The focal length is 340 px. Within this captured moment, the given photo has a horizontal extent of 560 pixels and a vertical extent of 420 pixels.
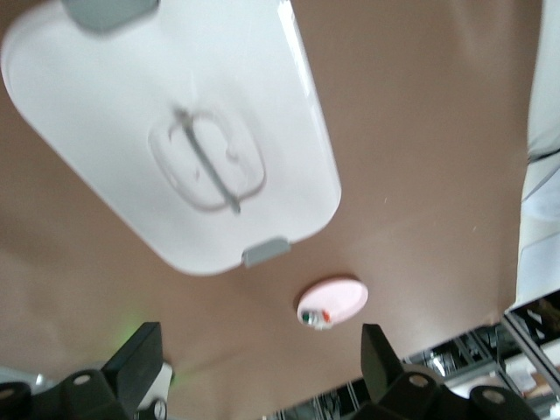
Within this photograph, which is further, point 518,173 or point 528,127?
point 518,173

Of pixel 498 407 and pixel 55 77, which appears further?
pixel 55 77

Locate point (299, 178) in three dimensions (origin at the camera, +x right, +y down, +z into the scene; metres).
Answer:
(0.019, -0.039, 0.382)

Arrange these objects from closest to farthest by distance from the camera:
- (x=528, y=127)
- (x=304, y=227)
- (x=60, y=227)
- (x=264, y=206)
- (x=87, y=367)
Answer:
1. (x=264, y=206)
2. (x=304, y=227)
3. (x=60, y=227)
4. (x=528, y=127)
5. (x=87, y=367)

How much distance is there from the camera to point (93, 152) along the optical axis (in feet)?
1.020

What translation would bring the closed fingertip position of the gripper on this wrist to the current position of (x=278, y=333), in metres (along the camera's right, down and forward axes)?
(-0.001, 0.262, 0.750)

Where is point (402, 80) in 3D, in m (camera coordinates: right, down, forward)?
(0.178, -0.197, 0.500)

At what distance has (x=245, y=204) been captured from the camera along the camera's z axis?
0.389 m

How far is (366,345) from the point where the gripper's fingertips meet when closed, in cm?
5.1

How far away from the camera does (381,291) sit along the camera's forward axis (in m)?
0.889

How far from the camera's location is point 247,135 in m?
0.335

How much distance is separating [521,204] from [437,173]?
29.4cm

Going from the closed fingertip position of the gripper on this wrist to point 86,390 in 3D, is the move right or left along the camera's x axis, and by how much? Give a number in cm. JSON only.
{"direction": "left", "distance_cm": 4.7}

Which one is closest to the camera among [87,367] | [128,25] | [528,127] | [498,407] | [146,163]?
[498,407]

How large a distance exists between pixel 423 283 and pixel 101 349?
820 mm

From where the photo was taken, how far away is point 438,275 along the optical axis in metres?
0.905

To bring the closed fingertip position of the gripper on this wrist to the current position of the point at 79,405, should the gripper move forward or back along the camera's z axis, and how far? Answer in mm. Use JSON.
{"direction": "back", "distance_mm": 74}

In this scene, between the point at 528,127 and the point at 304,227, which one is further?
the point at 528,127

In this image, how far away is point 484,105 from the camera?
0.564m

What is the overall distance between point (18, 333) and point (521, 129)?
41.25 inches

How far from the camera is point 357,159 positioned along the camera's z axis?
0.578 metres

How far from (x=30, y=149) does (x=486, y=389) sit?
1.764ft

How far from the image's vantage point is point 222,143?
335 mm

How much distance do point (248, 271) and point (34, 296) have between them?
395 millimetres

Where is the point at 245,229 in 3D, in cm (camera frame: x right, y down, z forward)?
(-4.5, 1.9, 41.4)

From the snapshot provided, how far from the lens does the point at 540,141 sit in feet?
2.145

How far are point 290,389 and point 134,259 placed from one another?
861 mm
